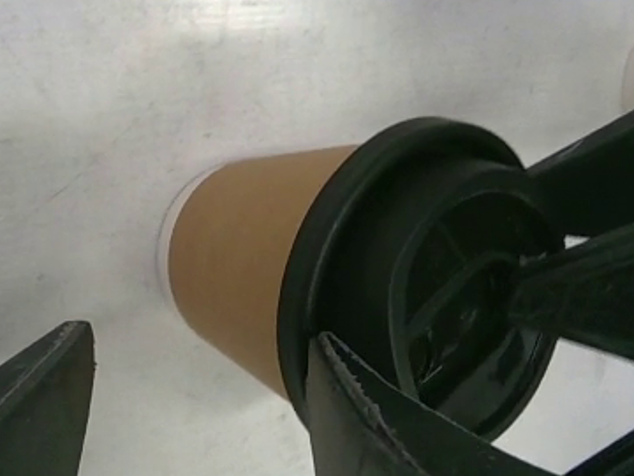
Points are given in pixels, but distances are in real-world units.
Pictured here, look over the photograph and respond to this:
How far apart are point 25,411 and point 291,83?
181mm

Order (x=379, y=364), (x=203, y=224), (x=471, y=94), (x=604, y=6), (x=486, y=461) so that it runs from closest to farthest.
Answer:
(x=486, y=461) → (x=379, y=364) → (x=203, y=224) → (x=471, y=94) → (x=604, y=6)

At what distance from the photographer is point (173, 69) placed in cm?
22.3

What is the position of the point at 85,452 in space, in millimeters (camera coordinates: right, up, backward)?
(-75, -70, -216)

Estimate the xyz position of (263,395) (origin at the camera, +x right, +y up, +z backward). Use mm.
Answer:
(-21, -60, -263)

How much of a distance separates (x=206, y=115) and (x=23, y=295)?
0.085 meters

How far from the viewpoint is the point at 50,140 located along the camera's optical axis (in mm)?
198

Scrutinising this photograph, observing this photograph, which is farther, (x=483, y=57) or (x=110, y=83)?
(x=483, y=57)

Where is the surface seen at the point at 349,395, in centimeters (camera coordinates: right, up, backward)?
(0.5, -2.4, -10.4)

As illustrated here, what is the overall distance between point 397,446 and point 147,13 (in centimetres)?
17.3

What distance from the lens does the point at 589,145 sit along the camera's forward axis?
0.204 metres

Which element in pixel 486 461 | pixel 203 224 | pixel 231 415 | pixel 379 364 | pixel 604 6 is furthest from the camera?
pixel 604 6

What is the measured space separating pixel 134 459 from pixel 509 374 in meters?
0.127

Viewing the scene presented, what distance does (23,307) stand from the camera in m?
0.197

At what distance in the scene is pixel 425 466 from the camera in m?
0.078

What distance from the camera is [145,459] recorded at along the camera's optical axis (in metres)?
0.231

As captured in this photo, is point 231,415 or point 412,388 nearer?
point 412,388

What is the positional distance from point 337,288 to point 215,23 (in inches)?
4.77

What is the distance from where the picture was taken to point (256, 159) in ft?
0.753

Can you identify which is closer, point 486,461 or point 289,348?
point 486,461

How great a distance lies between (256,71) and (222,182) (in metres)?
0.053

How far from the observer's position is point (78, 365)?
0.134 m

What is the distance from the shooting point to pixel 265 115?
0.816ft
